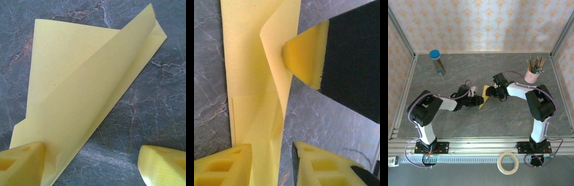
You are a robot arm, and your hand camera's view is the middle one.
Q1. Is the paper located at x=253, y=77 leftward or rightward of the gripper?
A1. That's left.

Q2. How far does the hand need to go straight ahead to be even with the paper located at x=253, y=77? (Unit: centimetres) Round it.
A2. The paper located at x=253, y=77: 3 cm.

